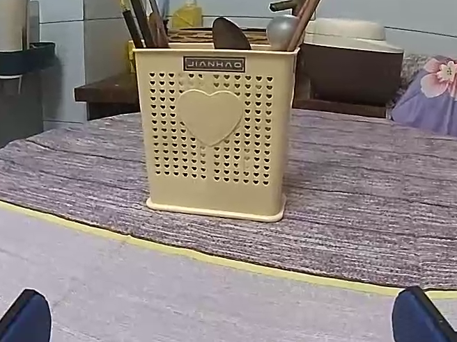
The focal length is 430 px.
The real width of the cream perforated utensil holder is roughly 13 cm.
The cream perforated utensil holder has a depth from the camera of 36 cm.
